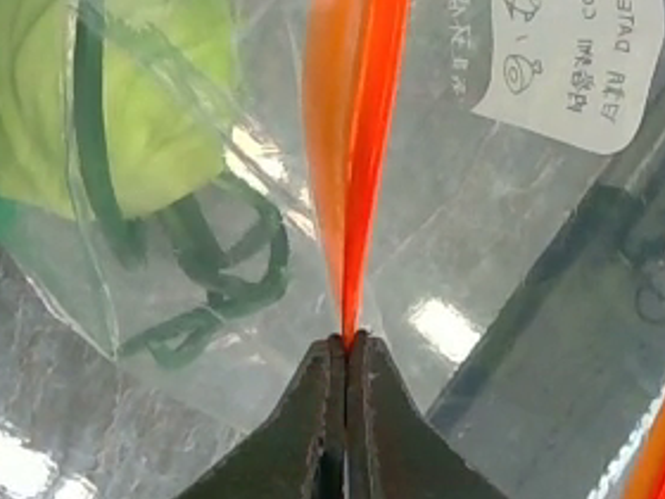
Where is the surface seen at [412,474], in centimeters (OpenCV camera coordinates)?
(0.8, 2.2, 9.3)

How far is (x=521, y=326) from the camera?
48.2 cm

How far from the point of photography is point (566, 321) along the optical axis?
0.50m

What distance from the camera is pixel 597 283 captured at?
19.70 inches

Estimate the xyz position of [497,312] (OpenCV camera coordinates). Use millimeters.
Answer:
(84, 32, 472)

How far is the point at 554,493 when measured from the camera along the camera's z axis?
51.9cm

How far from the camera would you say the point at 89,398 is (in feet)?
1.24

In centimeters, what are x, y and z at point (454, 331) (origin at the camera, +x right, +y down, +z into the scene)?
(6.1, 4.0, 46.1)

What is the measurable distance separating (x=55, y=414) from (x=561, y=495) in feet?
0.95

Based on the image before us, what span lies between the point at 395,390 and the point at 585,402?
1.380ft

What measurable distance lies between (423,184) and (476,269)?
56 mm

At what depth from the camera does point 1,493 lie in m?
0.37

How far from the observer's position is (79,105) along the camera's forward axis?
211mm

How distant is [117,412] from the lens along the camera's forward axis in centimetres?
38.4

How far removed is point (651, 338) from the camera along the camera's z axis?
530mm
